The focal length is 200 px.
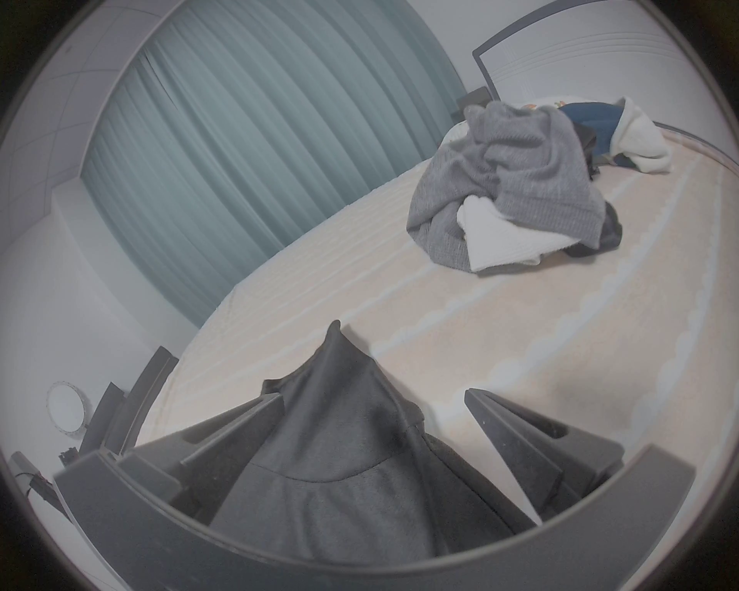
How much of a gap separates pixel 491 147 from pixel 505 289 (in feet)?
0.49

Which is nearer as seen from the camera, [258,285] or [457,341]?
[457,341]

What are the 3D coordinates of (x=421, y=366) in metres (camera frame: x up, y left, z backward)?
(-0.055, -0.041, -0.146)

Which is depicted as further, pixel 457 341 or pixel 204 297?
pixel 204 297

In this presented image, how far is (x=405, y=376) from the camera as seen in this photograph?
0.15 metres

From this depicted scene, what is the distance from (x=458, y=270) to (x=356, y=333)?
0.13 metres

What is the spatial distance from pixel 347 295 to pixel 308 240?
0.61 m

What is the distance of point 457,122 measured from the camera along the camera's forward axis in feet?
3.40

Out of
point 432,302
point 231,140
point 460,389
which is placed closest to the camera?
point 460,389

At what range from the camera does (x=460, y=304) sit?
0.555ft

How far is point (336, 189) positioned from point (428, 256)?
1.22 metres

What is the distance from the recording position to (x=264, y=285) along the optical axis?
65.8 cm

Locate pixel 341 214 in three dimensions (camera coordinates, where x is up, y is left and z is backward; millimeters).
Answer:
(355, 118, -836)

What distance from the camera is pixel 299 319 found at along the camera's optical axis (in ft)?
1.03

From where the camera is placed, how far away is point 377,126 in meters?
1.02

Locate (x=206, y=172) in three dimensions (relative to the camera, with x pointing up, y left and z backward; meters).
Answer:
(0.874, 1.150, -1.024)

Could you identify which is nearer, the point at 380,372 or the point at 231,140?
the point at 380,372

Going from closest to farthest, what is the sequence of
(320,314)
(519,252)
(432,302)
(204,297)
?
(519,252) < (432,302) < (320,314) < (204,297)

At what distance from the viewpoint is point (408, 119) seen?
39.88 inches

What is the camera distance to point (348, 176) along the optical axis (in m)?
1.19

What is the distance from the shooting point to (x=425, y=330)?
0.17 meters

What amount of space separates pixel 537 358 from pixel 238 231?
173.0 cm

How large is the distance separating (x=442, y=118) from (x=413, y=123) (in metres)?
0.22
